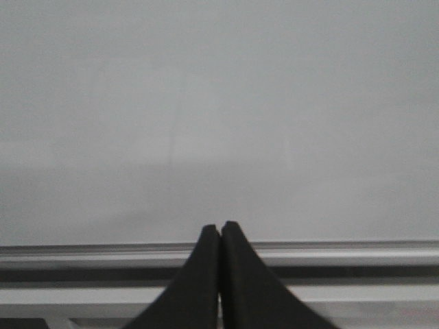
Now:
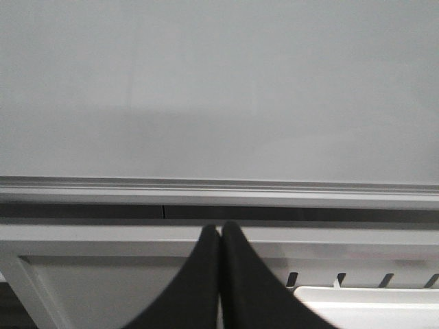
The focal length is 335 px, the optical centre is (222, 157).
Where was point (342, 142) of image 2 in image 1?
[377, 200]
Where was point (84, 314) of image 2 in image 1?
out of view
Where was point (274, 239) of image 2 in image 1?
[316, 298]
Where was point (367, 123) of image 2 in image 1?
[400, 181]
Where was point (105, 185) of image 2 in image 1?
[150, 250]
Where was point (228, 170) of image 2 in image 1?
[264, 231]
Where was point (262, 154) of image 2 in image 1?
[297, 215]
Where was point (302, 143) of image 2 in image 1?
[337, 203]
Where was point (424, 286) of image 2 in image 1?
out of view
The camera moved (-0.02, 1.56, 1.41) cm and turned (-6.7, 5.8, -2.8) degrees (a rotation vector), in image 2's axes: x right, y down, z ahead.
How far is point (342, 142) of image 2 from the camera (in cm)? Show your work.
Same point in image 1: (377, 200)
Lens distortion: small
Without the rotation = (377, 200) rotated by (6.7, -5.8, 2.8) degrees = (335, 166)
Parallax in y = 166 − 142 = 24 px
Pixels from centre = 166 − 157 = 9 px
Depth = (focal length × move down − pixels from centre × move ahead) ÷ parallax = (335 × 1.56 − 9 × 1.41) ÷ 24 = (522.6 − 12.69) ÷ 24 = 509.91 ÷ 24 = 21.2 cm
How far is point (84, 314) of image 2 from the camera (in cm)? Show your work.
Same point in image 1: out of view, so can't triangulate
Depth by eye ≈ 31.9 cm
